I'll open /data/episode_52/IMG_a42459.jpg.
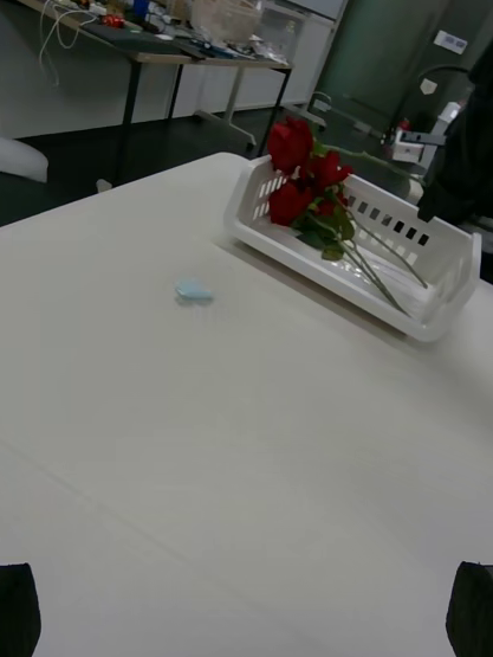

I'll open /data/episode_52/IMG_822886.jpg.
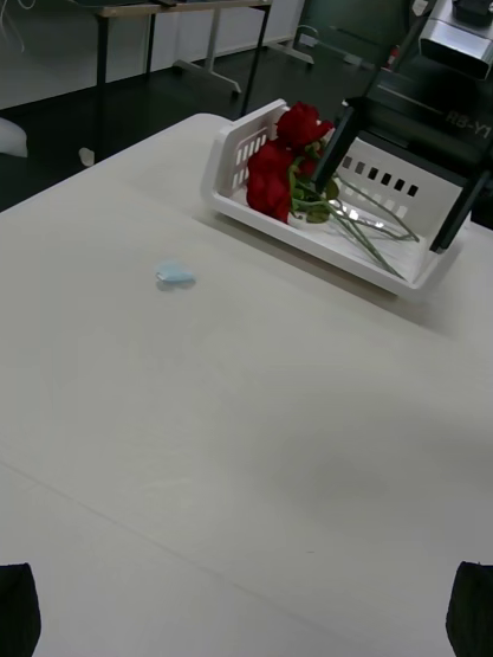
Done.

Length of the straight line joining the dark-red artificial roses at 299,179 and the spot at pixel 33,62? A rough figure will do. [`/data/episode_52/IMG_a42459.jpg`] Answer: About 205 cm
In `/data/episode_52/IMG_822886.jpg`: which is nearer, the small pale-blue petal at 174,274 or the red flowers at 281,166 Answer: The small pale-blue petal
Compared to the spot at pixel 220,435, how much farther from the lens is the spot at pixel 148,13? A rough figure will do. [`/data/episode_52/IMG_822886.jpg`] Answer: About 141 cm
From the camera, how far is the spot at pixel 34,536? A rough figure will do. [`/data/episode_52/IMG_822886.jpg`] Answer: About 32 cm
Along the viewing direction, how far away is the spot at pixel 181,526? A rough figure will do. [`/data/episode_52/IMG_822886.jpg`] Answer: About 35 cm
